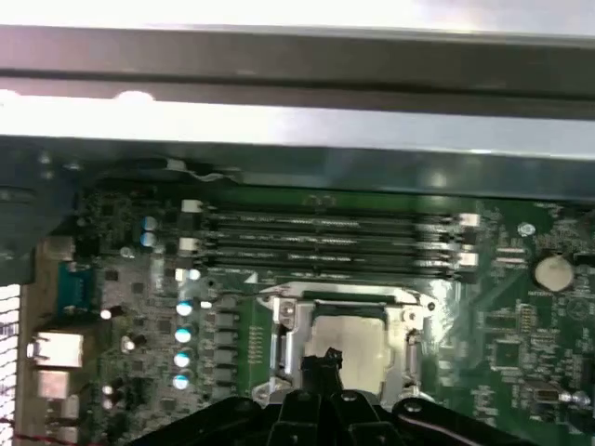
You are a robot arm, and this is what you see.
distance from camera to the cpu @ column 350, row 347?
20.4 centimetres.

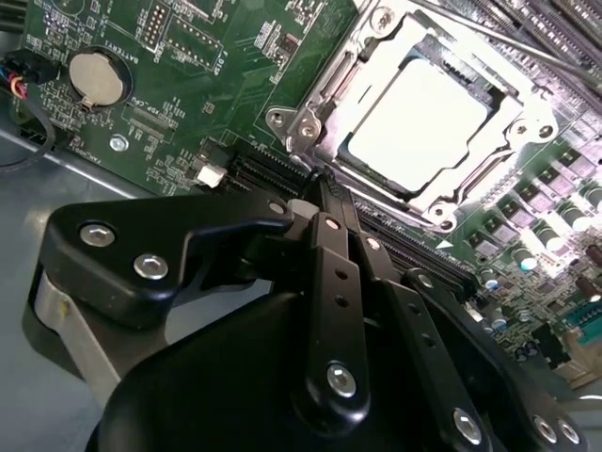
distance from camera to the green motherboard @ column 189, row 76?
14.5 centimetres.

